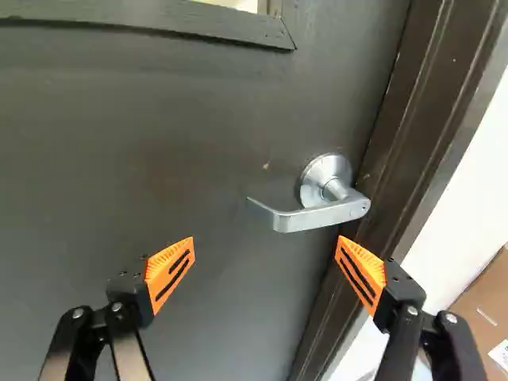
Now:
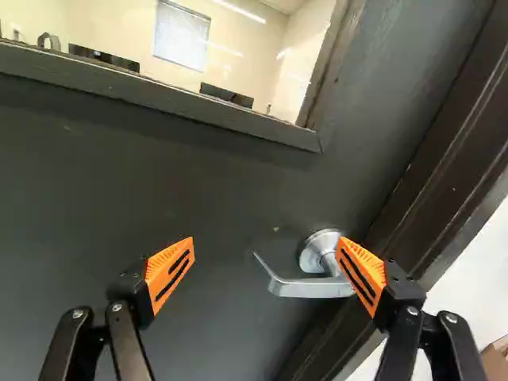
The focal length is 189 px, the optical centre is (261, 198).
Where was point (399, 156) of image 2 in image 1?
[386, 43]
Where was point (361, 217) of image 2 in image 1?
[357, 133]
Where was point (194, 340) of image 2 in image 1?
[214, 310]
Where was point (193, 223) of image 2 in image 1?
[168, 179]
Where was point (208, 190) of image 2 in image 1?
[172, 132]
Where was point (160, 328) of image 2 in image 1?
[174, 307]
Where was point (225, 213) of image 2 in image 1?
[201, 158]
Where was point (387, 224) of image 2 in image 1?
[387, 131]
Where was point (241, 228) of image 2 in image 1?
[227, 174]
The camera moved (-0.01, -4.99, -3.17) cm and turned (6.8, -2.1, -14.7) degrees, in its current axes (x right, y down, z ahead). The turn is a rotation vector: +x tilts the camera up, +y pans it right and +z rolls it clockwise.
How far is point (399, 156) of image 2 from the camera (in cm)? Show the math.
Match in image 1: (386, 43)
Lens distortion: small
Corrected for the turn = (386, 43) rotated by (-6.8, 2.1, 14.7) degrees = (417, 108)
Disparity in y = 108 - 156 = -48 px
Pixels from centre = 108 - 198 = -90 px
Depth = (focal length × move down - pixels from centre × move ahead) / disparity = (189 × (-4.99) - (-90) × (-3.17)) / (-48) = (-943.11 - 285.3) / (-48) = -1228.41 / (-48) = 25.6 cm
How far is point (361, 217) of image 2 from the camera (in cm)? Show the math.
Match in image 1: (357, 133)
Lens distortion: small
Corrected for the turn = (357, 133) rotated by (-6.8, 2.1, 14.7) degrees = (374, 183)
Disparity in y = 183 - 217 = -34 px
Pixels from centre = 183 - 198 = -15 px
Depth = (focal length × move down - pixels from centre × move ahead) / disparity = (189 × (-4.99) - (-15) × (-3.17)) / (-34) = (-943.11 - 47.55) / (-34) = -990.66 / (-34) = 29.1 cm
